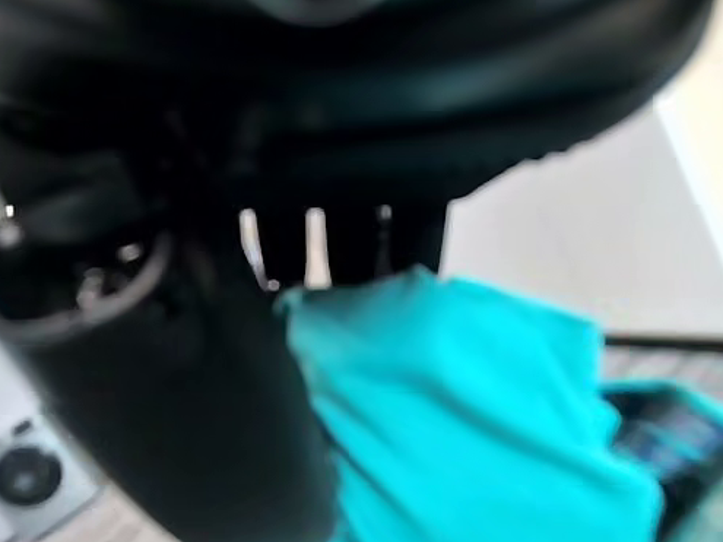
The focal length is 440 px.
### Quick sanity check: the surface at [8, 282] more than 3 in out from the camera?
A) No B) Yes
A)

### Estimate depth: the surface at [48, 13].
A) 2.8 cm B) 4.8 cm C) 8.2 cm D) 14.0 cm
B)

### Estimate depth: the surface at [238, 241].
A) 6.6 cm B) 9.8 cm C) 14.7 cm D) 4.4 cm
A)

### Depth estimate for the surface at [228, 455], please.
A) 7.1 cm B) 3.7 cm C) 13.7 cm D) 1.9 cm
A)

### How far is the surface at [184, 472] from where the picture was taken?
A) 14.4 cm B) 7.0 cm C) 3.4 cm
B)

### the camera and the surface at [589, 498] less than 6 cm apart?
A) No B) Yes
A)

